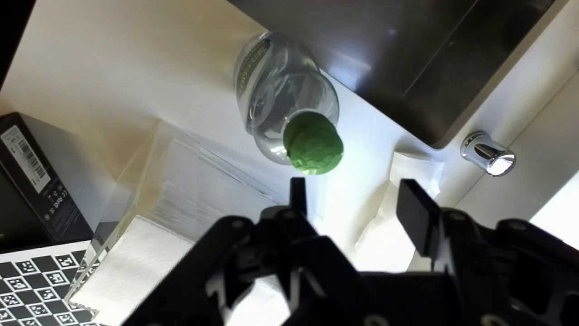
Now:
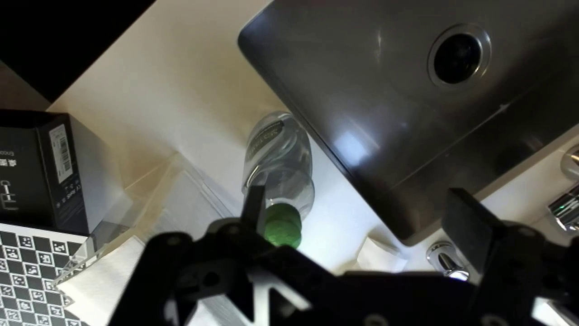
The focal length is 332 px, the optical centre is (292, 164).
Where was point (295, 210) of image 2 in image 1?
[323, 117]
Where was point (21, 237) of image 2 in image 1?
[19, 264]
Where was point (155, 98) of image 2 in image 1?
[110, 63]
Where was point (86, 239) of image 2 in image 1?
[90, 242]
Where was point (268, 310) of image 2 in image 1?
moved
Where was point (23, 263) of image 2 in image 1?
[35, 290]
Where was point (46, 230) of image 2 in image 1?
[43, 247]
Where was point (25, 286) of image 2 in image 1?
[48, 313]
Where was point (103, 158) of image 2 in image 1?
[79, 153]
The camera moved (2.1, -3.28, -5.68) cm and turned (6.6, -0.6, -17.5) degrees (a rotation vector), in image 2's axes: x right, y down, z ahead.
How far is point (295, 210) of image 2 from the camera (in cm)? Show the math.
Match in image 1: (323, 117)
Lens distortion: small
Without the rotation = (323, 117) rotated by (-6.6, 0.6, 17.5) degrees = (333, 167)
Disparity in y = 167 - 210 = -43 px
Pixels from centre = 167 - 164 = 3 px
Depth = (focal length · move down - pixels from centre · move ahead) / disparity = (332 · (-3.28) - 3 · (-5.68)) / (-43) = (-1088.96 - (-17.04)) / (-43) = -1071.92 / (-43) = 24.9 cm
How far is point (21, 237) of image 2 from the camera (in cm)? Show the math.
Match in image 1: (19, 264)
Lens distortion: small
Without the rotation = (19, 264) rotated by (-6.6, 0.6, 17.5) degrees = (-6, 216)
Disparity in x = -6 - 21 = -27 px
Pixels from centre = -6 - 292 = -298 px
Depth = (focal length · move right - pixels from centre · move ahead) / disparity = (332 · 2.1 - (-298) · (-5.68)) / (-27) = (697.2 - 1692.64) / (-27) = -995.44 / (-27) = 36.9 cm
